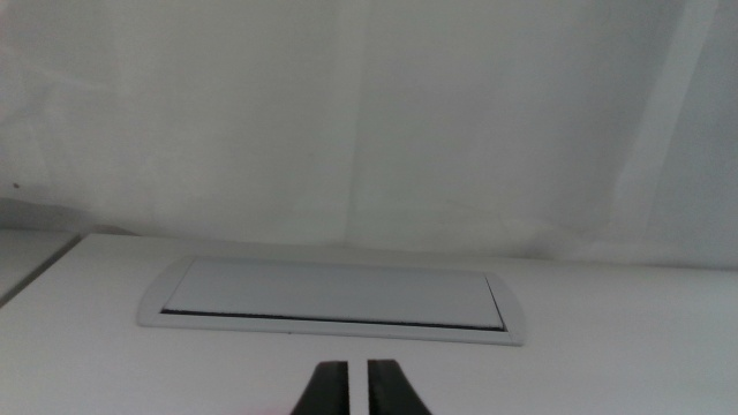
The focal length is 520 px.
I need to know: is the panel at x=336, y=299 over 700 millimetres from the camera? Reply YES or NO.
NO

Camera-to-spot at x=599, y=117 range in millimeters? A rough figure will do. Digits only.
506

the depth at the spot at x=414, y=339 in millimeters? A rough figure will do. Digits only.
429

In this image, which is closer: the spot at x=507, y=114 or the spot at x=503, y=339?
spot at x=503, y=339

